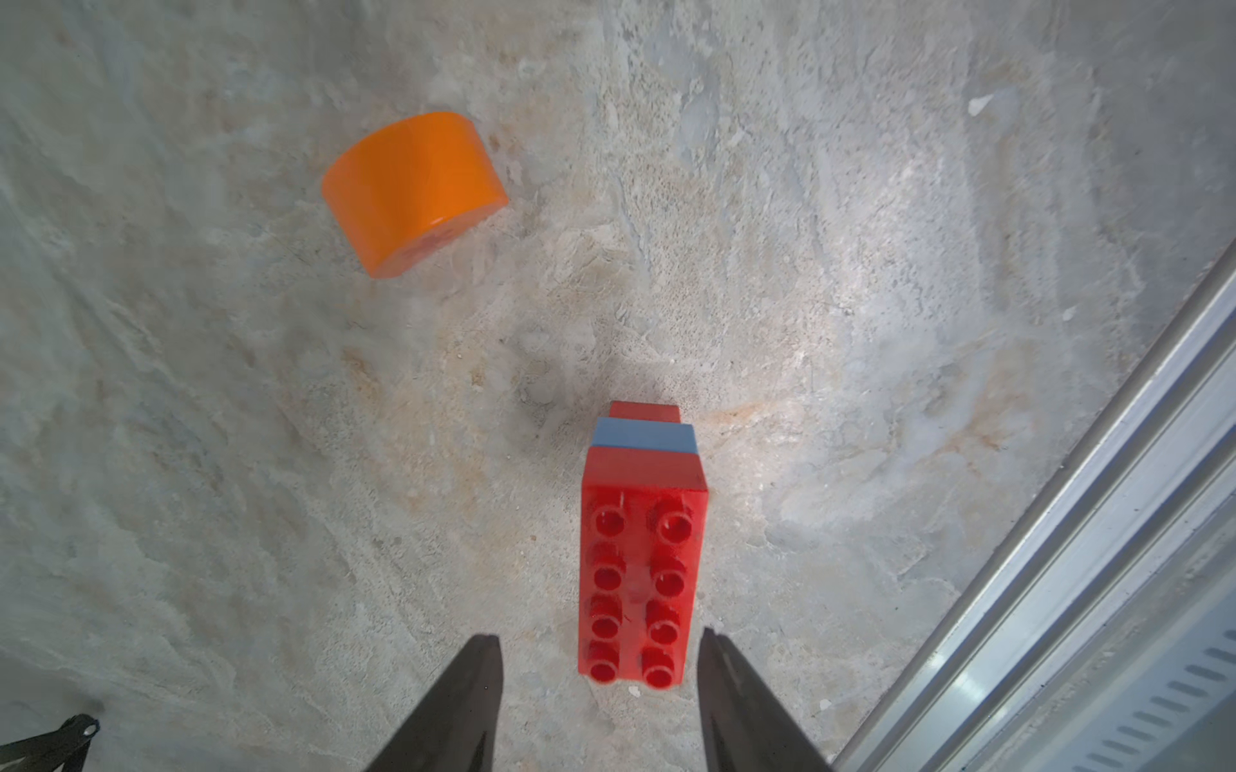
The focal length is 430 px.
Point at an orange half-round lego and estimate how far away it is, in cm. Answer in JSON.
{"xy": [414, 186], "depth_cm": 14.4}
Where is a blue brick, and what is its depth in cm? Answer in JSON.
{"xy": [620, 432], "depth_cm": 13.3}
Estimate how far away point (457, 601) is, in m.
0.253
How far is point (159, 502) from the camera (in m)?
0.249
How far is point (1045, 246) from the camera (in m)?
0.157
